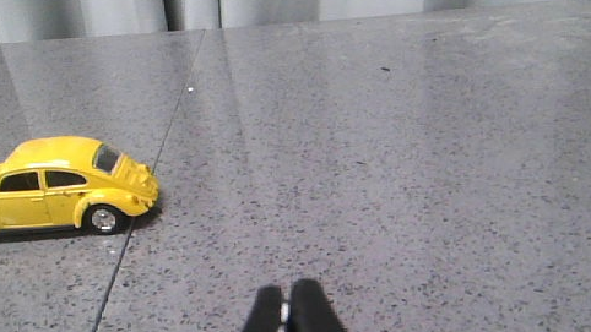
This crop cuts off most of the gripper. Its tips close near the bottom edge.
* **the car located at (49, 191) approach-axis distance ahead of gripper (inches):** 6.7
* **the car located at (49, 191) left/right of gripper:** left
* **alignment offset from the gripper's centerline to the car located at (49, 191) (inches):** 4.6 left, 1.8 down
